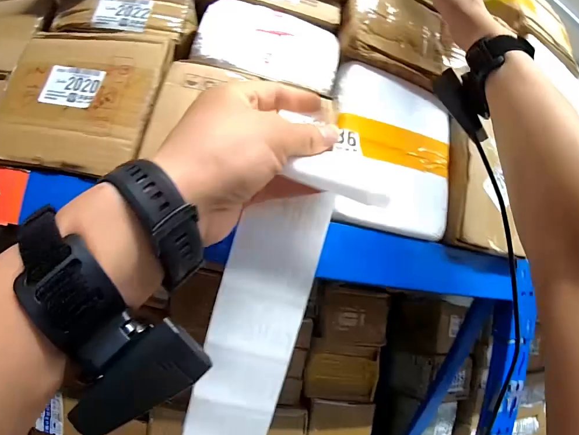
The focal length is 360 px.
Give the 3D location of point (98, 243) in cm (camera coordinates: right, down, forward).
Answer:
(-7.3, 0.9, 12.4)

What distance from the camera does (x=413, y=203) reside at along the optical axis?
0.33 m

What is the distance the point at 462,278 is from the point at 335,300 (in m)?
0.22

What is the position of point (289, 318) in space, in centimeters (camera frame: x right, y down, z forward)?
(0.0, 6.9, 23.9)

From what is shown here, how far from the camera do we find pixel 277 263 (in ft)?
0.80

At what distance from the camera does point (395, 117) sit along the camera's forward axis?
13.81 inches

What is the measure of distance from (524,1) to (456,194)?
0.44m

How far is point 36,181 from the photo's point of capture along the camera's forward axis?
0.826 feet

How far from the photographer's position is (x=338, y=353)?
0.51m

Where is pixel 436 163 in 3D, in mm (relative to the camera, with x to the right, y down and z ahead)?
(153, -58, 353)

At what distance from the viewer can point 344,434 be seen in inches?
18.45

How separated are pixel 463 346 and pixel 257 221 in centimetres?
39.2

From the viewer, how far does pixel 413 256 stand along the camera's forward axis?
341 millimetres

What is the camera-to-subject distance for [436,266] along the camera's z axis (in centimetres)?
34.0

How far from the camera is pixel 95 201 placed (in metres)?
0.13

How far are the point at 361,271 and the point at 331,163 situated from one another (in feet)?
0.34
